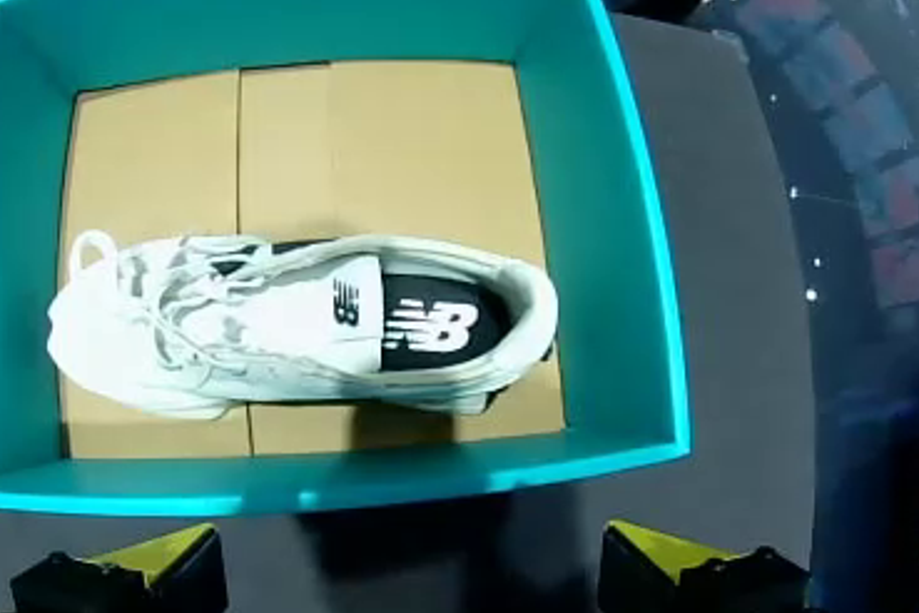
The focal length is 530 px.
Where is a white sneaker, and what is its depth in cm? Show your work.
Location: (305, 322)
Edges: (302, 401), (305, 242)
Apparent size = sqrt((305 - 302)**2 + (401 - 242)**2) = 159 px
True size ~ 7.5 cm
Distance from the camera = focal length * true size / apparent size = 530 * 7.5 / 159 = 25.0 cm
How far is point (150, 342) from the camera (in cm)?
24.5
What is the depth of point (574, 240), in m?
0.315
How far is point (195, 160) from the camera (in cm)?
33.8
